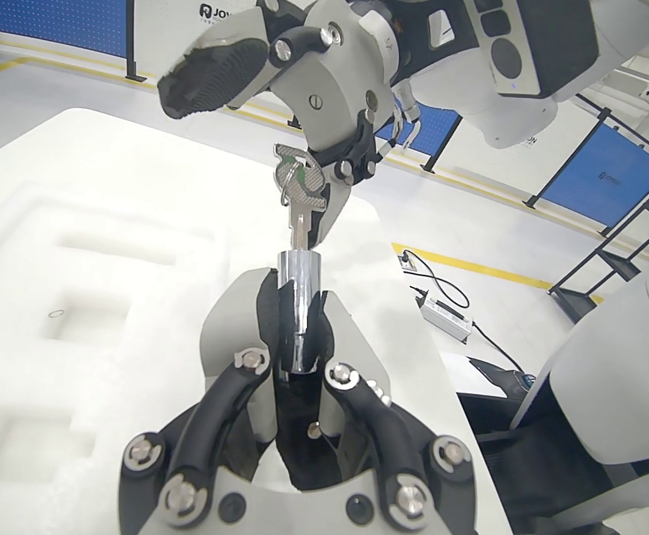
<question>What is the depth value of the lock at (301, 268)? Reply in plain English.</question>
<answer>From where the picture was taken, the lock at (301, 268) is about 12.4 centimetres away.</answer>
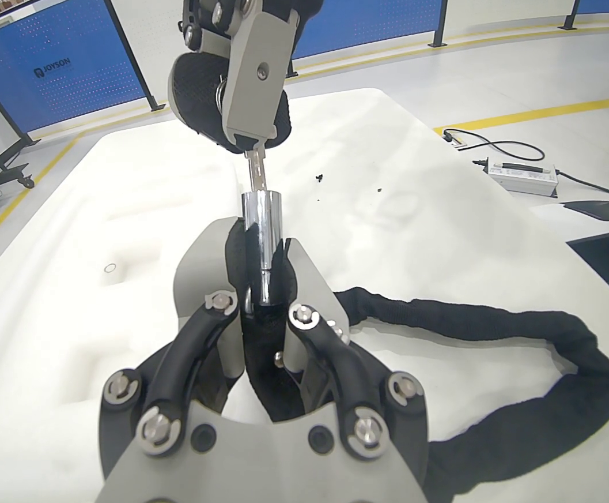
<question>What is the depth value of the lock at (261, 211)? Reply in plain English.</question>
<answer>From where the picture was taken, the lock at (261, 211) is about 11.9 centimetres away.</answer>
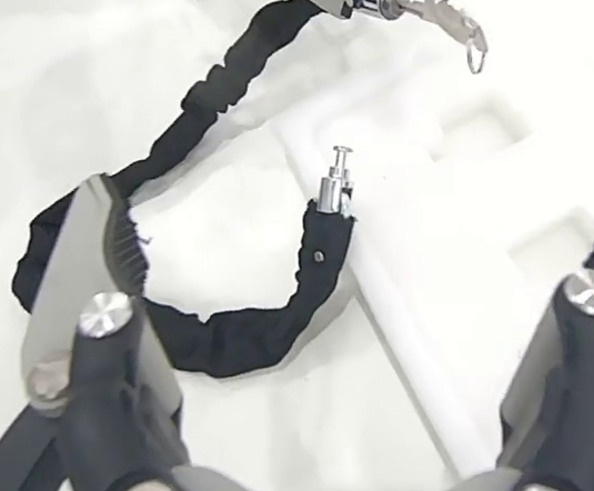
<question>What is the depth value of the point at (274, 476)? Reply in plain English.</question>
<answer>From where the picture was taken, the point at (274, 476) is about 29.5 centimetres away.</answer>
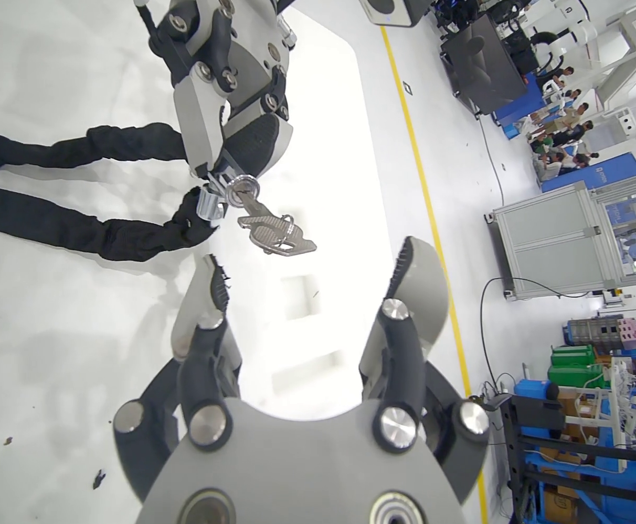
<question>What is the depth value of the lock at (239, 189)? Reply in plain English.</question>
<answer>From where the picture was taken, the lock at (239, 189) is about 12.3 centimetres away.</answer>
